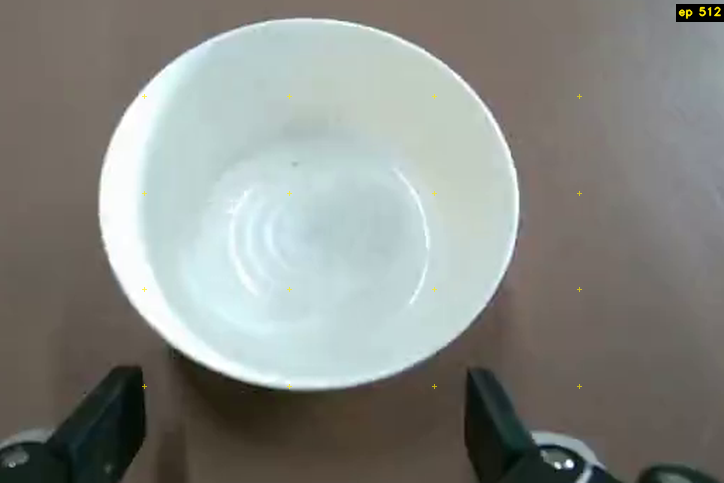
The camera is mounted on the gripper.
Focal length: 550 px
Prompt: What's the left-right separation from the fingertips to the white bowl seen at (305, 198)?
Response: 0.004 m to the left, more or less.

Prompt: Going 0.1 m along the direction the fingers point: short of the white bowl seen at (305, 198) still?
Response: nope

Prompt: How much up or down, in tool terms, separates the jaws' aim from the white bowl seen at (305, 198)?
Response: Nudge it 0.045 m up.

